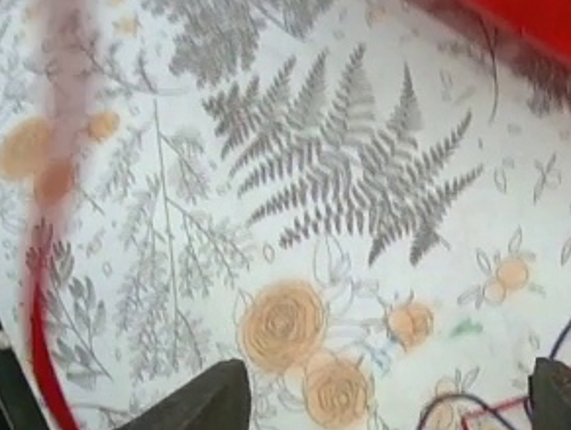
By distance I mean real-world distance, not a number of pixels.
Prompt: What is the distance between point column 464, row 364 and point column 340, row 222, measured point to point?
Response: About 8.6 cm

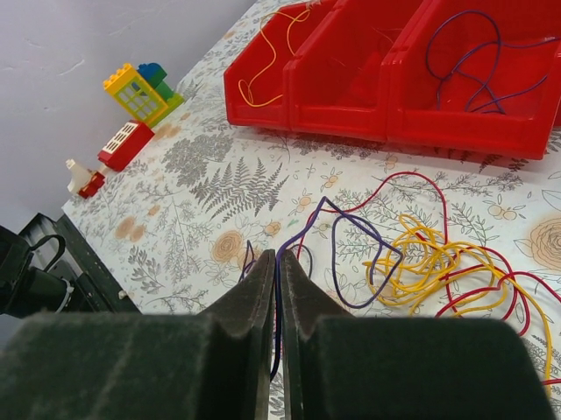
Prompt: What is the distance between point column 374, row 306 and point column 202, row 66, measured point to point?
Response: About 66.3 cm

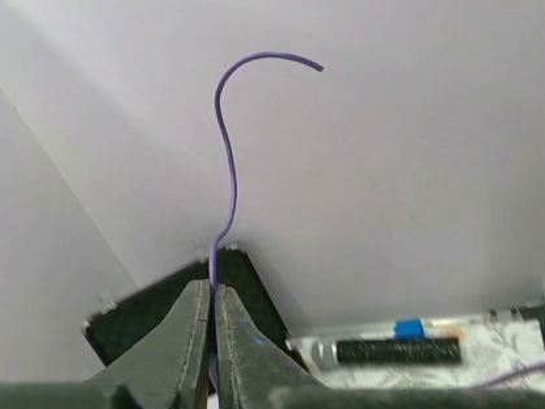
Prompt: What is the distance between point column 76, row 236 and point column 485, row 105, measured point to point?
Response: About 69.6 cm

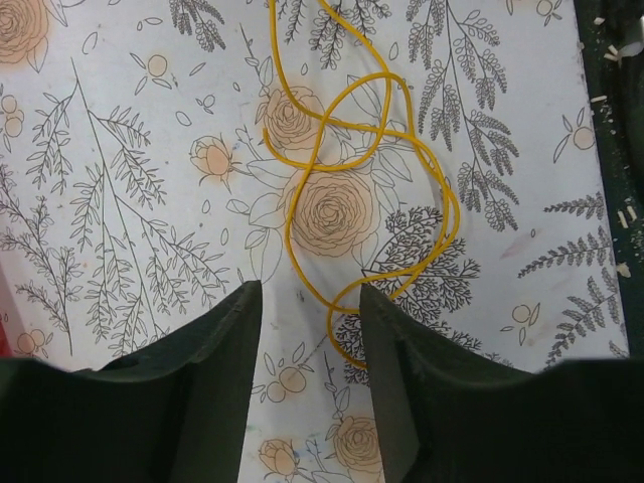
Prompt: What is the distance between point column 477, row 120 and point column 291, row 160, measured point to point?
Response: About 7.7 cm

